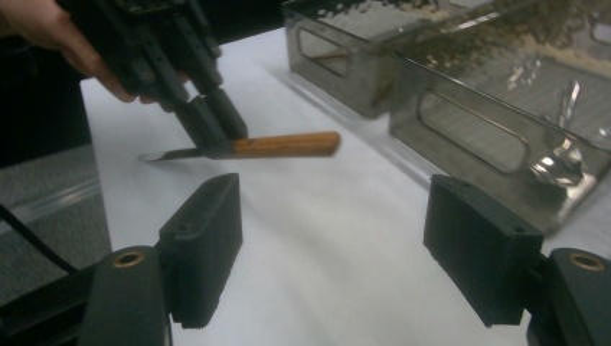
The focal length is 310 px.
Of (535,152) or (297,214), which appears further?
(297,214)

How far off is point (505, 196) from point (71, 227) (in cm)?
128.1

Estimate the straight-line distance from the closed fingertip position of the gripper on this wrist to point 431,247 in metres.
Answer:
0.038

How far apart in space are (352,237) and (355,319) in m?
0.055

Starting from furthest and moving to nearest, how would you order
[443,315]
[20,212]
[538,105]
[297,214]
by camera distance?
1. [20,212]
2. [538,105]
3. [297,214]
4. [443,315]

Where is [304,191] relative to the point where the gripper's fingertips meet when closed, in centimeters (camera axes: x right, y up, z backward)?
(-0.9, -0.8, -13.5)

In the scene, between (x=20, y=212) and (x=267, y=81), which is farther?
(x=20, y=212)

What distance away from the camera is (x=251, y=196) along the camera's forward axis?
246 millimetres

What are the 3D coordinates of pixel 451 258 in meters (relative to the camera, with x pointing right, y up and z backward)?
(0.041, -0.024, -0.088)

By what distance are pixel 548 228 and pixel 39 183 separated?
5.186 feet

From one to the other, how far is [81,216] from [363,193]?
1.200 meters

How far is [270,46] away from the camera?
451mm

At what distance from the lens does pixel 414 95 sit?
242 mm

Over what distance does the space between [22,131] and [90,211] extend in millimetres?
413

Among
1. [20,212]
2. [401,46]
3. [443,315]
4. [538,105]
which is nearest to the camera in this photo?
[443,315]

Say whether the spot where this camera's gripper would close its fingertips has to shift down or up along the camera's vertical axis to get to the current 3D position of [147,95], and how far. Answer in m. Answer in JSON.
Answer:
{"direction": "up", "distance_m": 0.054}

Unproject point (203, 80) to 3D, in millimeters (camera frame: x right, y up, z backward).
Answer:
(-71, 66, -221)

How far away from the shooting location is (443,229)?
0.300 ft

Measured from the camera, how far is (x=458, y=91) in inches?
8.04

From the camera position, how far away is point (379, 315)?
176 mm

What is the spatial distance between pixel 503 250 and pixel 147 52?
194 millimetres

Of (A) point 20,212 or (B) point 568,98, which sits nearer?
(B) point 568,98

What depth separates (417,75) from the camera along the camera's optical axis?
0.755 feet

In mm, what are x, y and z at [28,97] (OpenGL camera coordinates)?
(-971, 266, -1091)

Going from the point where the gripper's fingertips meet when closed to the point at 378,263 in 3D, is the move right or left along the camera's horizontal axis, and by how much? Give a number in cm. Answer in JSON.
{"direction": "right", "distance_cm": 3.8}

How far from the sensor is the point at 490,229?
0.073m

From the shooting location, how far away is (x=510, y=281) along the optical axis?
70 millimetres
